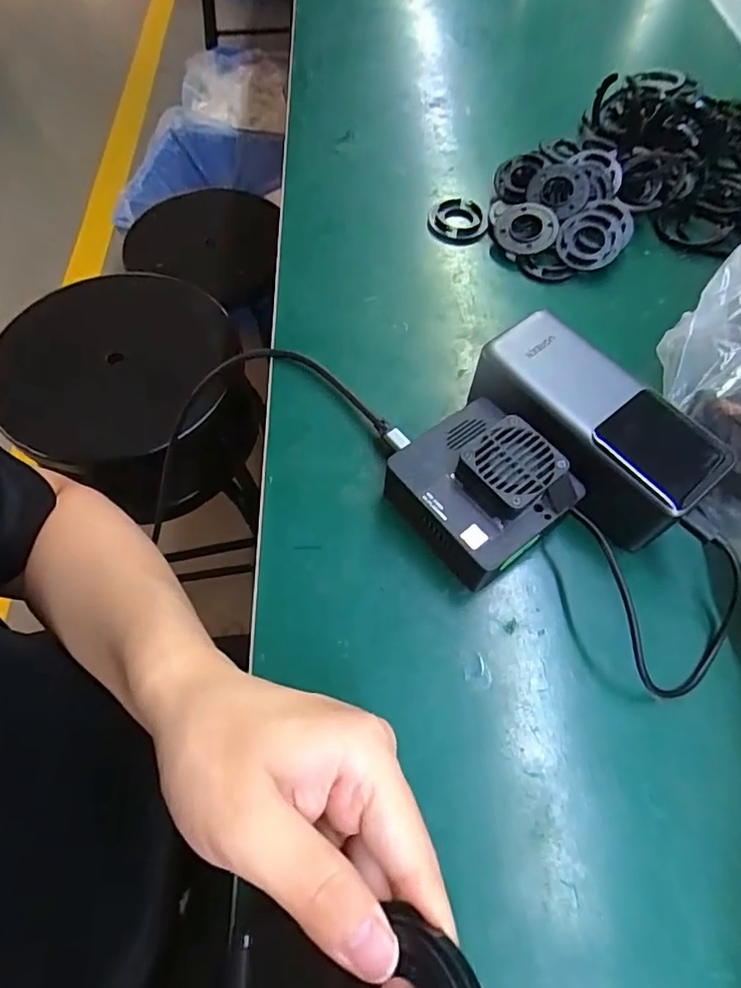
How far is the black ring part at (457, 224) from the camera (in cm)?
40.8
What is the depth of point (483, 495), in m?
0.257
